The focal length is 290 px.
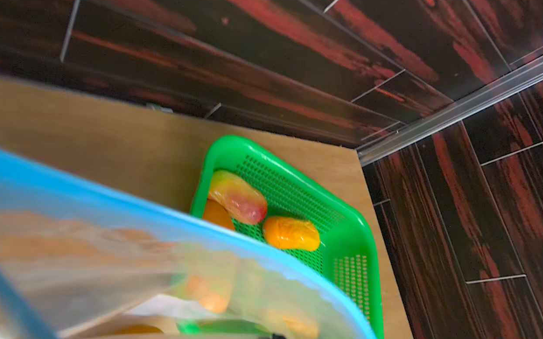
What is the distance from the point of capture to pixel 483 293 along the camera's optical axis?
2.134 feet

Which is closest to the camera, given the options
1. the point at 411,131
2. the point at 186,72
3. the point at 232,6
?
the point at 232,6

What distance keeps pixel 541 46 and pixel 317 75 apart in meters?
0.43

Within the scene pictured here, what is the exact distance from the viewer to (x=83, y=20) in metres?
0.29

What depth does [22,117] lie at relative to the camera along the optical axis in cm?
33.9

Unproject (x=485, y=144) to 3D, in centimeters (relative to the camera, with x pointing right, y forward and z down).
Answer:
(47.8, 67.2, -5.1)

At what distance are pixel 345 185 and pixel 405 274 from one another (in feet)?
0.89

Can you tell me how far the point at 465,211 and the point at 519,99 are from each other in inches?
9.69

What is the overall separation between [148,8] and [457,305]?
81.1 centimetres

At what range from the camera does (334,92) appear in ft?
1.76

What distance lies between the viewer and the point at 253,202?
17.74 inches

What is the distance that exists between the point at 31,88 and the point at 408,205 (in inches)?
31.50

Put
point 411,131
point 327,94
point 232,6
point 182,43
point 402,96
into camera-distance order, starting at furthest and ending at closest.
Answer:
point 411,131, point 402,96, point 327,94, point 182,43, point 232,6

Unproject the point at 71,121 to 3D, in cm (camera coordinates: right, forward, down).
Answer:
(-25.6, 37.4, -5.7)

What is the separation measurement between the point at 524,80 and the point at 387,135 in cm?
28.9

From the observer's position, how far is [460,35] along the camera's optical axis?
1.516ft

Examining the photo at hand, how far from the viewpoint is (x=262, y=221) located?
51.3 cm

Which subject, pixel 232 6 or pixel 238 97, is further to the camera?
pixel 238 97

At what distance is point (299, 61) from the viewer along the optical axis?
43.2 cm

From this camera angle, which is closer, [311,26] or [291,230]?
[311,26]

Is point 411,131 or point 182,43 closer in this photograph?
point 182,43

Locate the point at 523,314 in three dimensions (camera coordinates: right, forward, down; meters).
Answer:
(0.514, 0.599, 0.278)

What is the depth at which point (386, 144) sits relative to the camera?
0.81 meters
